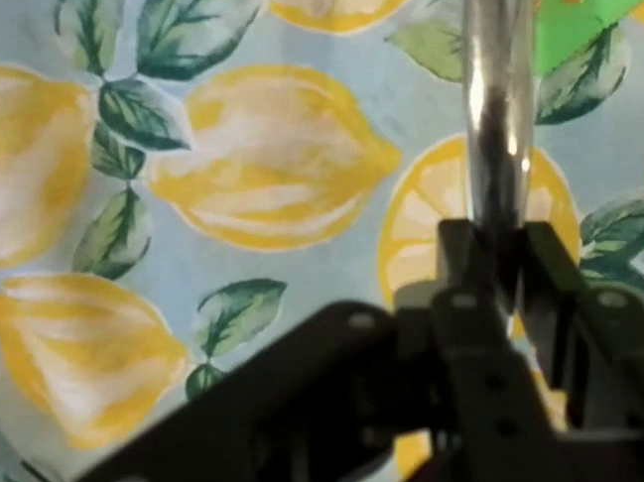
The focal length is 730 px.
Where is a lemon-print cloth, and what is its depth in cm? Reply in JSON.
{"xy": [268, 155], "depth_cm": 25.8}
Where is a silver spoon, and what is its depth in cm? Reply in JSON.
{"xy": [498, 31], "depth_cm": 16.4}
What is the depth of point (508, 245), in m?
0.171
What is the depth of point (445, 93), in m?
0.253
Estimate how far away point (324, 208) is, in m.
0.262
